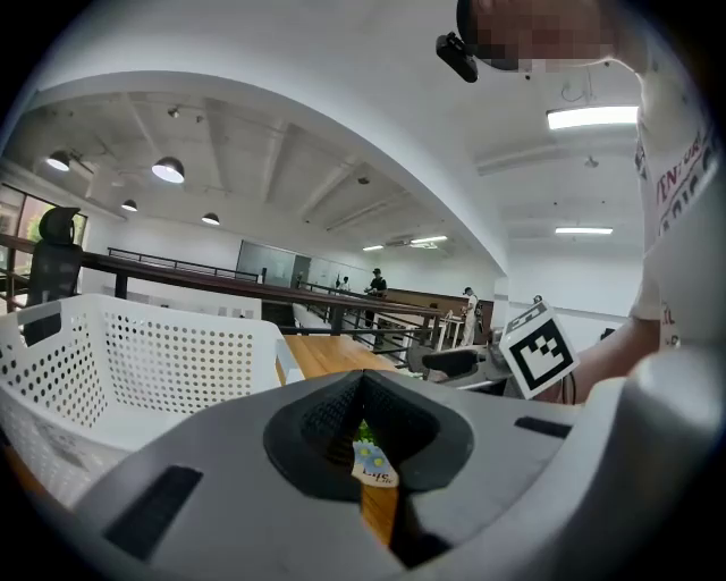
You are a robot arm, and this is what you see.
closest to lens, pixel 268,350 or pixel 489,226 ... pixel 268,350
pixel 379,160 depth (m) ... 1.2
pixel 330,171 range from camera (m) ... 3.5
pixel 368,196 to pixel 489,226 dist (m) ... 3.0
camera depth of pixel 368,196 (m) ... 4.2
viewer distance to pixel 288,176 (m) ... 3.8
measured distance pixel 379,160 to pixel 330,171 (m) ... 2.9
